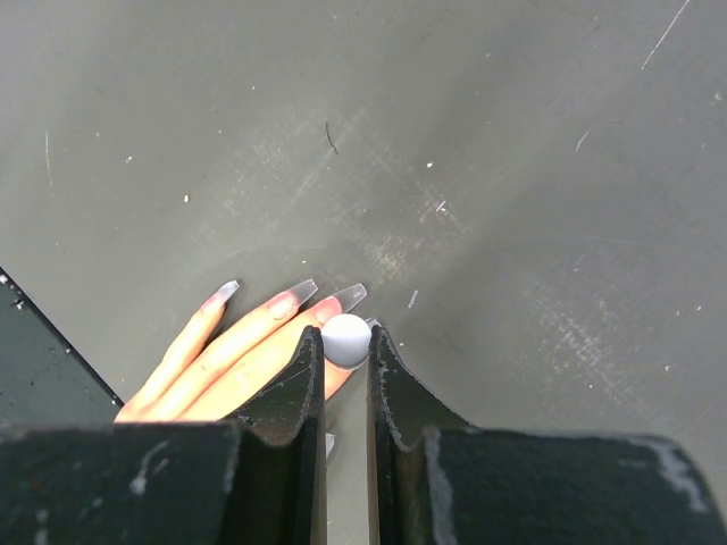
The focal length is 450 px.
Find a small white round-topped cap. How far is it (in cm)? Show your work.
Location: (347, 343)
Edges: (340, 368), (349, 314)
Span in the image = √((349 - 340)² + (368 - 314)²) = 55 px
Real span ≈ 1.6 cm
Distance = focal length · real span / span in the image = 450 · 1.6 / 55 = 13.1 cm
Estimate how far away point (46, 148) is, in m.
0.222
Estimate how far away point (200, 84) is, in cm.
19.4
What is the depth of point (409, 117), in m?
0.172
